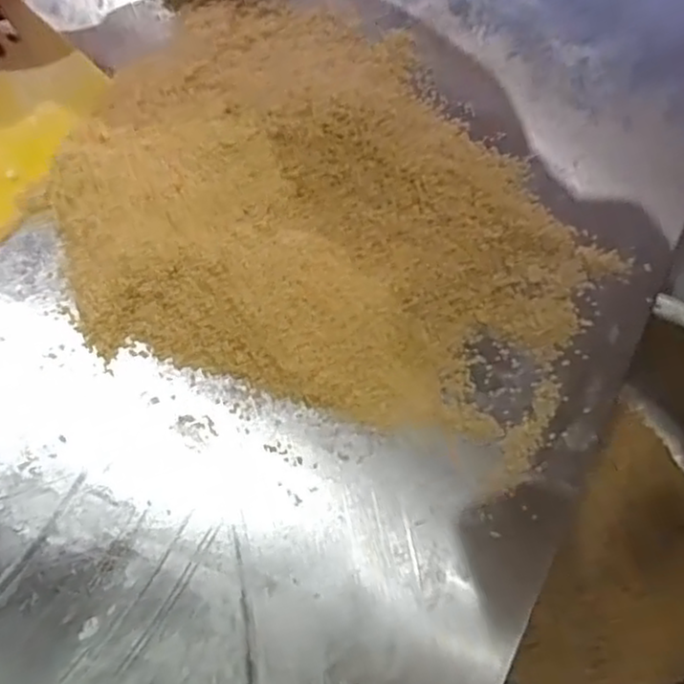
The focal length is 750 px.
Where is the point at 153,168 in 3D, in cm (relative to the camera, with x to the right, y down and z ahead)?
(-10.7, -9.8, 42.3)

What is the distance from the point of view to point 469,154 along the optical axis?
0.46m

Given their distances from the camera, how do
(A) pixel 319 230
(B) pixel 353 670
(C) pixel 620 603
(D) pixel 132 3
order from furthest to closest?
(C) pixel 620 603 → (D) pixel 132 3 → (A) pixel 319 230 → (B) pixel 353 670

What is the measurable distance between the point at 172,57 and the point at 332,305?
18.2cm

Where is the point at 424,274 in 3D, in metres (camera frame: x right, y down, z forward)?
(0.046, -0.038, 0.435)

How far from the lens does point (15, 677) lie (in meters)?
0.38

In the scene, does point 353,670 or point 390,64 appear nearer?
point 353,670

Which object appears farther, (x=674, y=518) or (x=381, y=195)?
(x=674, y=518)

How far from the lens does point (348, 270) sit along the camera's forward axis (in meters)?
0.43

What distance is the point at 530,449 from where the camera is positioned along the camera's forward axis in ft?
1.39

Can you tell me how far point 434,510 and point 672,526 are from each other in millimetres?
296

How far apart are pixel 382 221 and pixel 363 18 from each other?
0.453 ft

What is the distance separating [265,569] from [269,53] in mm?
304

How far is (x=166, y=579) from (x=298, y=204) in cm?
22.2

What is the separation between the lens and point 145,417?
416 mm

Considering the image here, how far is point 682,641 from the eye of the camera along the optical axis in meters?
0.55

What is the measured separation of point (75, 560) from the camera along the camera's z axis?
0.40 m

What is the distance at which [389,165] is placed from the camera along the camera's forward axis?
1.459 ft

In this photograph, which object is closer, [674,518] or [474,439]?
[474,439]

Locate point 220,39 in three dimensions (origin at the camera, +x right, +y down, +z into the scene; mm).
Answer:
(-74, -183, 460)

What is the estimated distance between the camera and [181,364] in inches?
16.76

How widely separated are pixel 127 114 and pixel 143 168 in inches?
1.67

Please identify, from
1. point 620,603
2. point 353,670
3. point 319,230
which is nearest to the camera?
point 353,670
